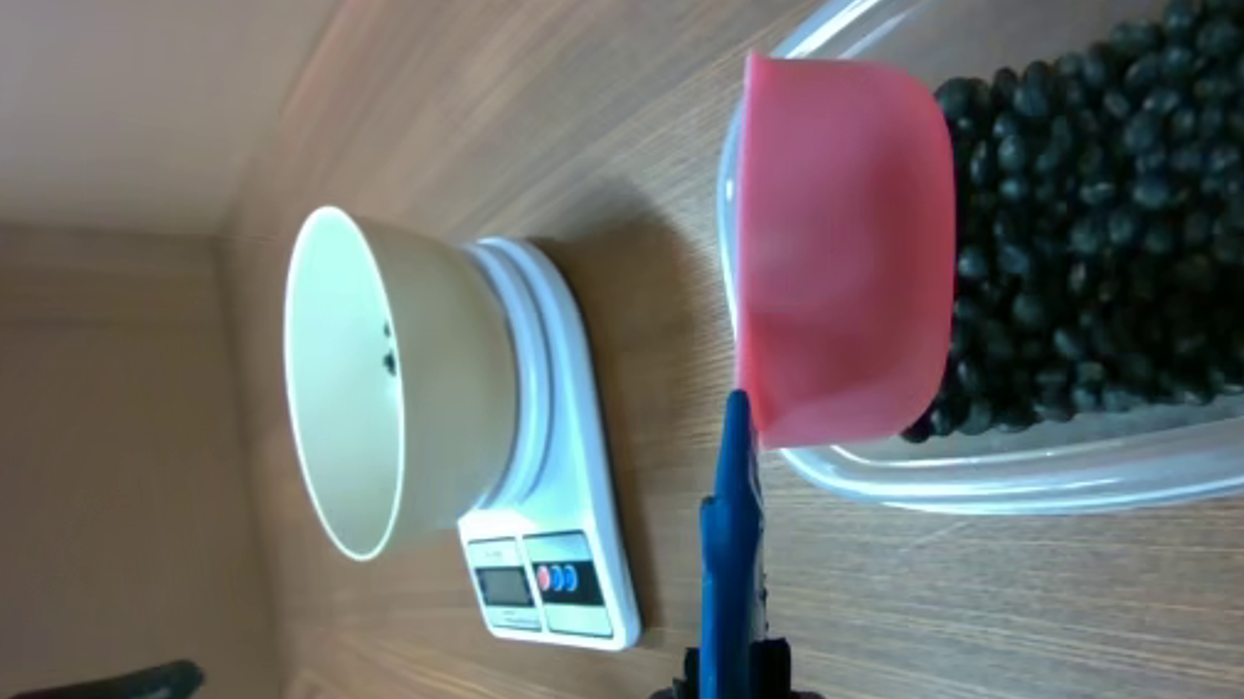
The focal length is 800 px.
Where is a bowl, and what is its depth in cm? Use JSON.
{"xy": [397, 331], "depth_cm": 31.9}
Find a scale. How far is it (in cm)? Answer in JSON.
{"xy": [540, 540], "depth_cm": 41.5}
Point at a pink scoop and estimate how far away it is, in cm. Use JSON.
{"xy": [846, 153], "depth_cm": 13.2}
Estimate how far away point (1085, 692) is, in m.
0.232
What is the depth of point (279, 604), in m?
0.967
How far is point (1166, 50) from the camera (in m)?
0.175
